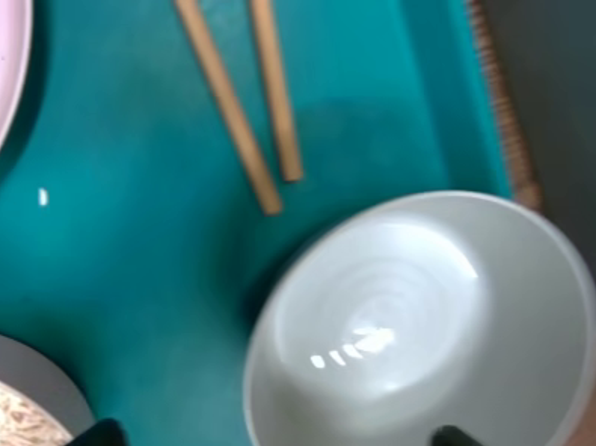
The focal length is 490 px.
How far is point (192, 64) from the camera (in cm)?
16.3
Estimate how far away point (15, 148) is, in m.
0.162
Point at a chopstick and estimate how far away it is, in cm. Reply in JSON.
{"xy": [273, 201], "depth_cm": 17.6}
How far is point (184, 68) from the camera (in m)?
0.163
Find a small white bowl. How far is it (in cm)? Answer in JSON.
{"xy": [427, 329], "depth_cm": 20.3}
